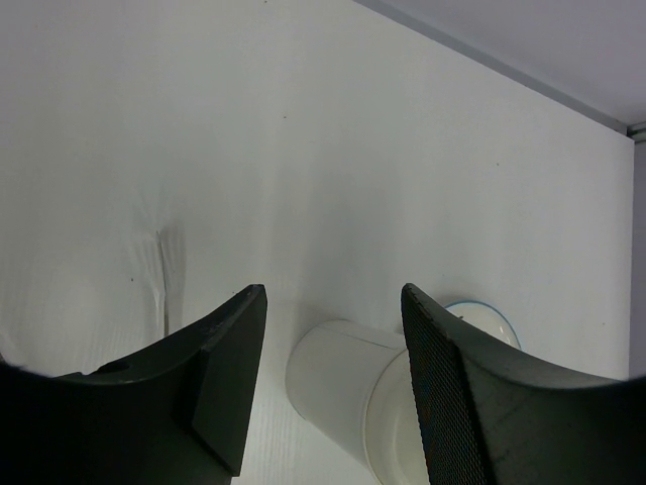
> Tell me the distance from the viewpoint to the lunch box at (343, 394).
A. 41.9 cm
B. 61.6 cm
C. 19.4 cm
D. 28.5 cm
D
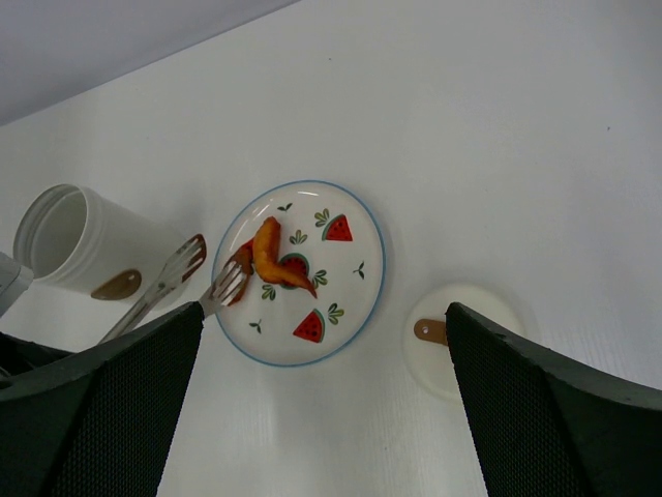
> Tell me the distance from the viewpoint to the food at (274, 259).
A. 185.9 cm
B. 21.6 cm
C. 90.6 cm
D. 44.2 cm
D
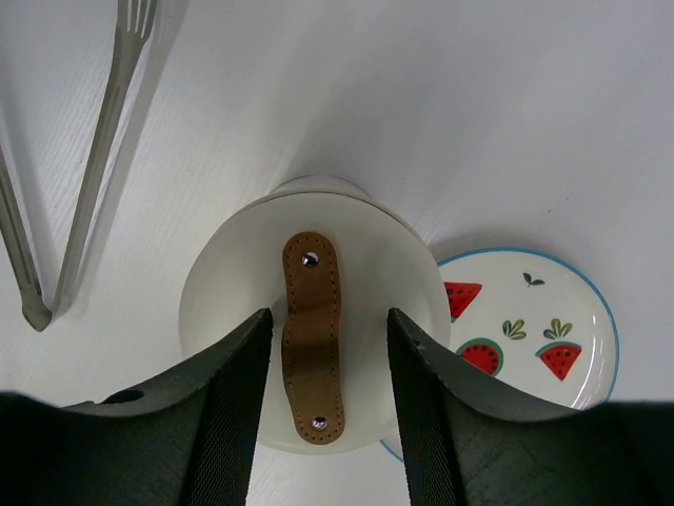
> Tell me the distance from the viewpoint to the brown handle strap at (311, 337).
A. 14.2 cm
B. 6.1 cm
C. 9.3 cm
A
